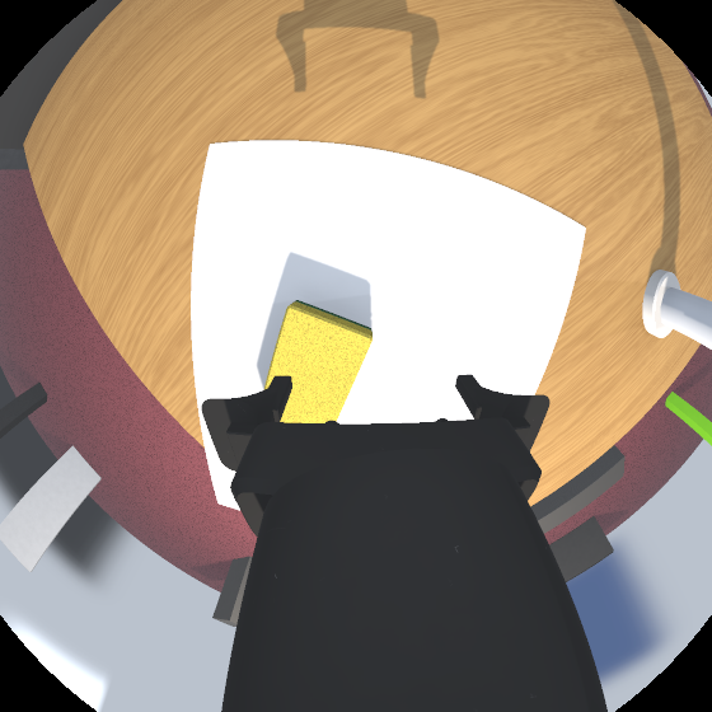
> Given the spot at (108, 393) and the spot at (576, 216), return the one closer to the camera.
The spot at (576, 216)
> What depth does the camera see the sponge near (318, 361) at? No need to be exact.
Approximately 9 in
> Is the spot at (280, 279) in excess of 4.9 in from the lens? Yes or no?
Yes
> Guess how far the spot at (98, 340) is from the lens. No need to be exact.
Approximately 48 in
